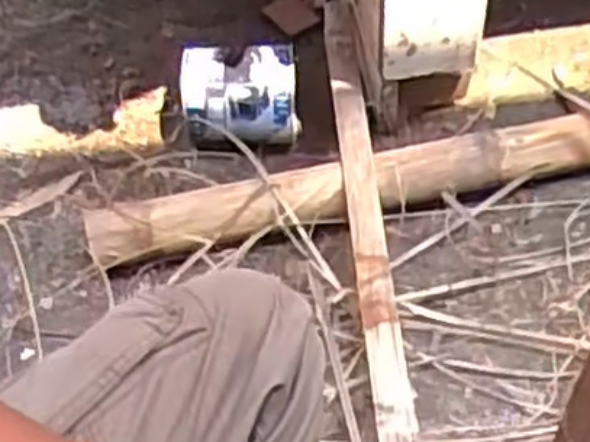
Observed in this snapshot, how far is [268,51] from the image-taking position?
1.109 meters

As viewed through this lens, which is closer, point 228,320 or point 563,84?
point 228,320

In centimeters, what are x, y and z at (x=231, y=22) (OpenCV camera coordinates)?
(-8.4, -26.3, 128.9)

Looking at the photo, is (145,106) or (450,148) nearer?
(450,148)

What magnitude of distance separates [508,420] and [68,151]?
599mm

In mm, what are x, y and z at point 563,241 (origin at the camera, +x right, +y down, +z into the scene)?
(285, 21, 1038)

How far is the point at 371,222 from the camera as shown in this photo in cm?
97.9

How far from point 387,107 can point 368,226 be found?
0.176m

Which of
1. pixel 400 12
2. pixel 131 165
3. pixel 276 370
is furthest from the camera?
pixel 131 165

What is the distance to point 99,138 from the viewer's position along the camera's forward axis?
1179 mm

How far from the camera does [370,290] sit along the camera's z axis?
0.943 m

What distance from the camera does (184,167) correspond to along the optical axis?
1.145 meters

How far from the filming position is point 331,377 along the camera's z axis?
37.23 inches

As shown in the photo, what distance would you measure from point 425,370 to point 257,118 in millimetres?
348

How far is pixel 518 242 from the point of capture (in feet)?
3.404

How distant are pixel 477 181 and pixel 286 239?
22.2 centimetres

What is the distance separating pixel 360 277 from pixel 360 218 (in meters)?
0.073

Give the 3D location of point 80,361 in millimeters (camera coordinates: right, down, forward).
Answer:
(-125, 82, 568)

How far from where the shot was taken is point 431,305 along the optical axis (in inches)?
38.96

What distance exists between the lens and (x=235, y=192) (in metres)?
1.016

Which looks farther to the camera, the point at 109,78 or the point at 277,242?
the point at 109,78

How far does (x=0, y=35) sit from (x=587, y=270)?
79.3 cm

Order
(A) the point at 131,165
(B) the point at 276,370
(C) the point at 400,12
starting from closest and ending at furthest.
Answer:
(B) the point at 276,370, (C) the point at 400,12, (A) the point at 131,165
